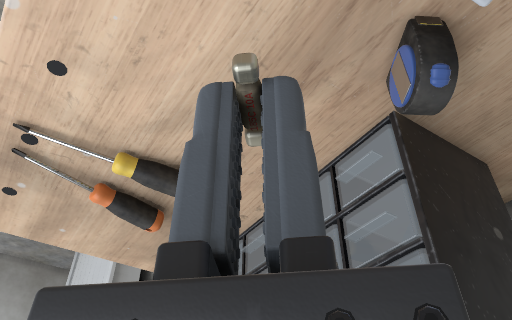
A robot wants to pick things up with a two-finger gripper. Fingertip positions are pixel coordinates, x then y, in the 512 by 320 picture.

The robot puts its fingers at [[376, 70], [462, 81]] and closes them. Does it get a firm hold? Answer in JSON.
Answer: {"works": true}

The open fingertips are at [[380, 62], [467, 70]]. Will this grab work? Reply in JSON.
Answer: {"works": true}

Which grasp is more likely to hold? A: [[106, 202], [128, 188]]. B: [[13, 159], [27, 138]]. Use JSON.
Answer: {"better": "A", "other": "off_balance"}

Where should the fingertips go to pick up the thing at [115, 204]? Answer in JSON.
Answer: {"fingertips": [[84, 192], [101, 177]]}

